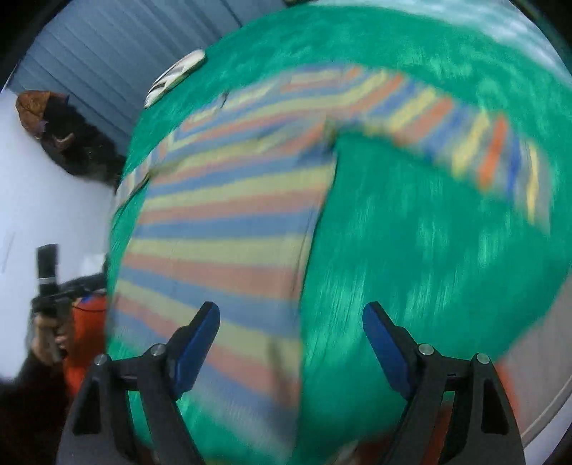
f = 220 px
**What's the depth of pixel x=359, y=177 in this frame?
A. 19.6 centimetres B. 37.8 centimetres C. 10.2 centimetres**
A. 19.6 centimetres

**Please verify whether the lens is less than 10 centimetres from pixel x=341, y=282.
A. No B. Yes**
A. No

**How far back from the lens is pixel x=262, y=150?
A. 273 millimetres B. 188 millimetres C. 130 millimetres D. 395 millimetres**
A. 273 millimetres

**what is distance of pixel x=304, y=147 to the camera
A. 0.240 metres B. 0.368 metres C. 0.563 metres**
A. 0.240 metres

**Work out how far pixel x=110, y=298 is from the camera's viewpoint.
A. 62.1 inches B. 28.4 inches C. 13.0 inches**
C. 13.0 inches

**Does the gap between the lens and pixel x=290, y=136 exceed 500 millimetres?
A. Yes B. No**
B. No

